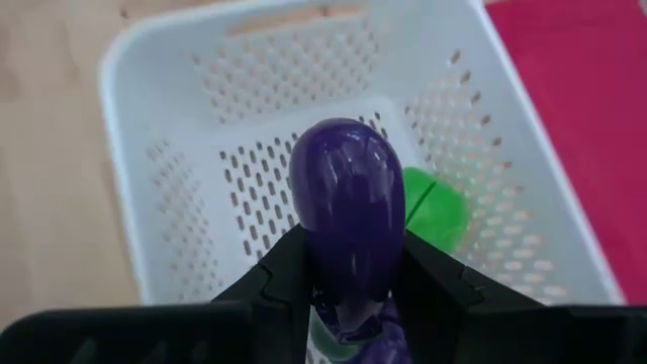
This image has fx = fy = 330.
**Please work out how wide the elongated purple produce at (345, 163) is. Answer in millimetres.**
Around 23 mm across.

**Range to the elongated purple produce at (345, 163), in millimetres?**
70 mm, roughly.

